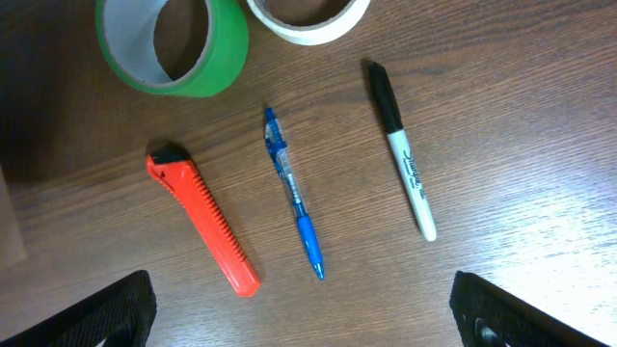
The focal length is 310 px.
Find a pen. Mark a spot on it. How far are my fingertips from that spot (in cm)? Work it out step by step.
Where the fingertips would meet: at (305, 287), depth ≈ 9.5 cm
Pen: at (378, 76), depth ≈ 21.9 cm
Forward = object depth - fingertip depth = 21.9 - 9.5 = 12.4 cm
Right of the fingertips ≈ 5.1 cm
Down from the fingertips ≈ -10.2 cm
Distance = √(forward² + right² + down²) = √(12.4² + 5.1² + (-10.2)²) = 16.8 cm
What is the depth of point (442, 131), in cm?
22.5
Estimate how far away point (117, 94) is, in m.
0.272
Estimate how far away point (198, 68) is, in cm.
20.1
